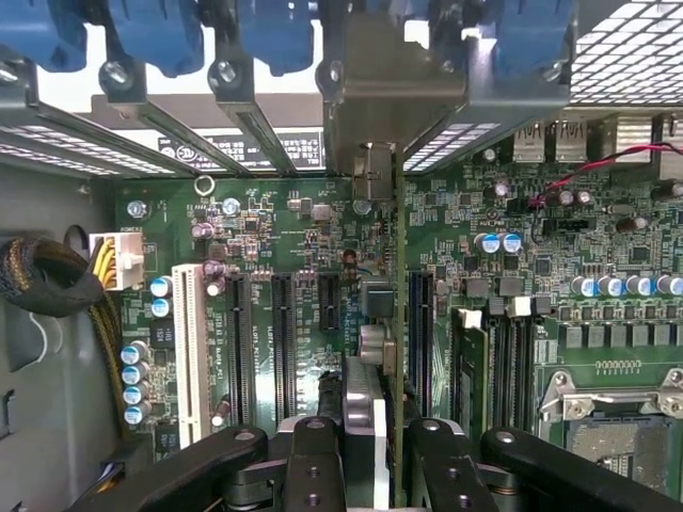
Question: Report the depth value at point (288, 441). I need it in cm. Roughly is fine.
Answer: approximately 11 cm

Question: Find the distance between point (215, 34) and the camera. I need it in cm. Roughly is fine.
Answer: approximately 7 cm

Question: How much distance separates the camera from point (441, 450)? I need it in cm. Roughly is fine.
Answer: approximately 9 cm

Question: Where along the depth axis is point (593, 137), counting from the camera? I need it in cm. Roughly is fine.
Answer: approximately 17 cm

